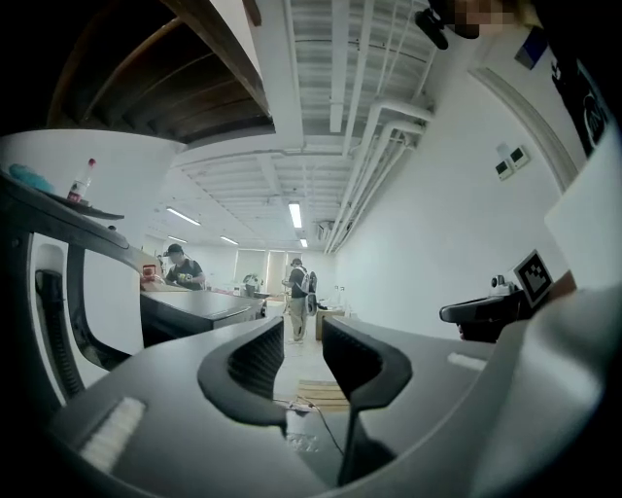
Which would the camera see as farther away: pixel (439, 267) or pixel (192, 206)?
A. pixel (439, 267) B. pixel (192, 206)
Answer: B
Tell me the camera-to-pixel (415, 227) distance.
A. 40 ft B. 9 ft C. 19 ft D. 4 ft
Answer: D
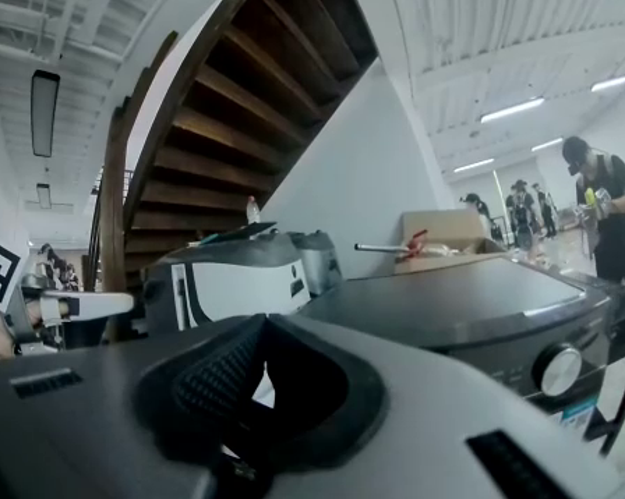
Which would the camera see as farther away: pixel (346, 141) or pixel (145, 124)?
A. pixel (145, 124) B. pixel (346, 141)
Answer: B
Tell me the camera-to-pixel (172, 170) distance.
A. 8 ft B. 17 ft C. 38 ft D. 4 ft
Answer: D
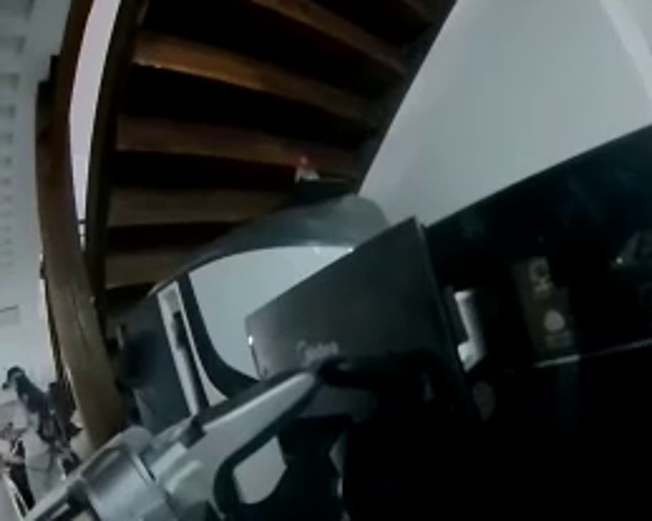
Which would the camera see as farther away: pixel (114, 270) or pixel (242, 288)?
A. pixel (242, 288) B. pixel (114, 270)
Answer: B
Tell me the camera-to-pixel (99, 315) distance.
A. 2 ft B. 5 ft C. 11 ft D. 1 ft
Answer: B
